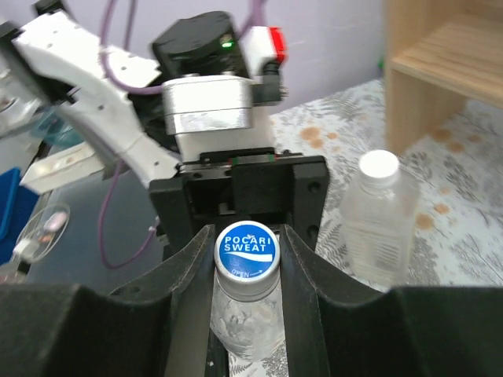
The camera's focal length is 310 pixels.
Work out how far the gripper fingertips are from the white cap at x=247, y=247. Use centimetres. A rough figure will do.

2 cm

